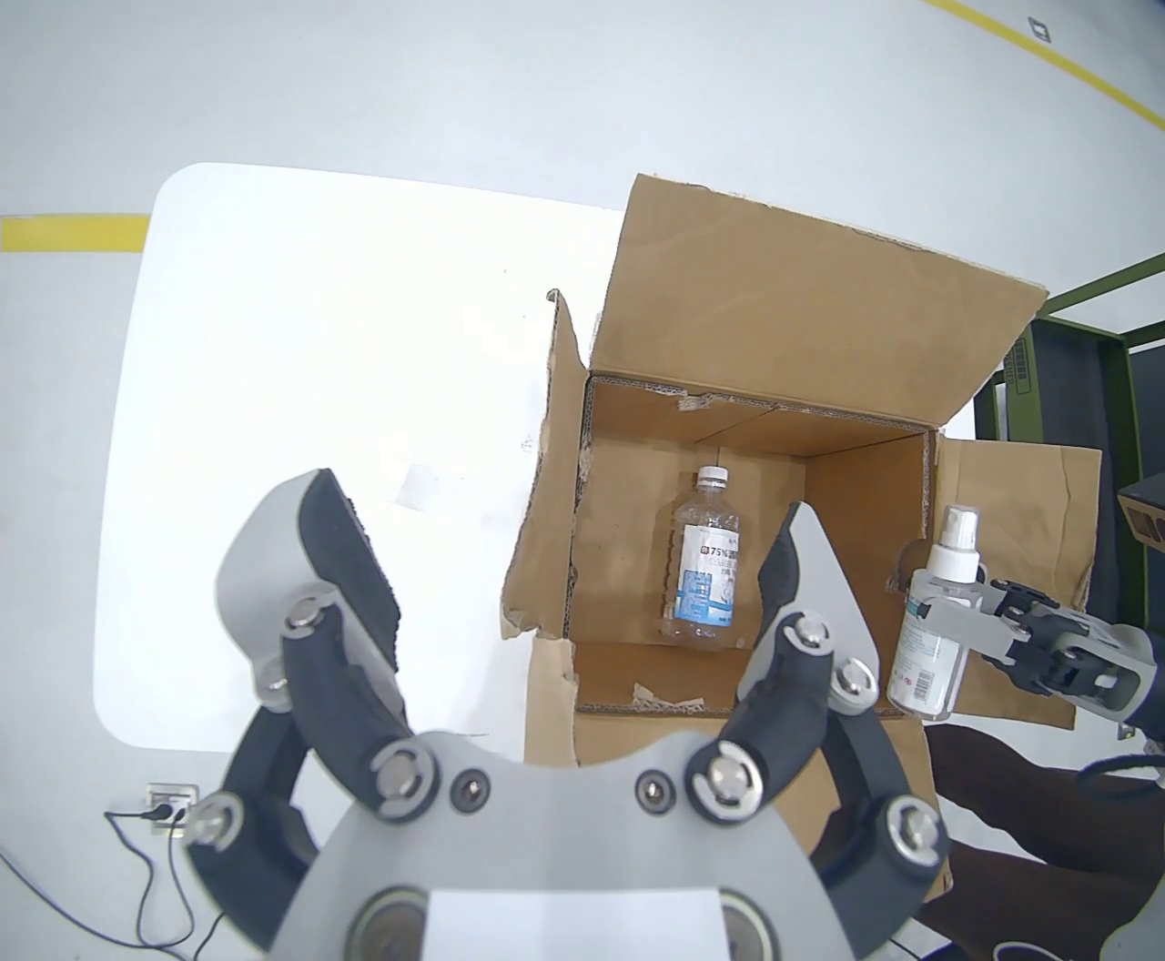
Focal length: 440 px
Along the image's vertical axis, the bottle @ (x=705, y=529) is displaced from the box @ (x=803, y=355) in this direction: down.
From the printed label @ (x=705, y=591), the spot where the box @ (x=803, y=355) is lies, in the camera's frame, 35 mm to the right, 192 mm up and 108 mm back.
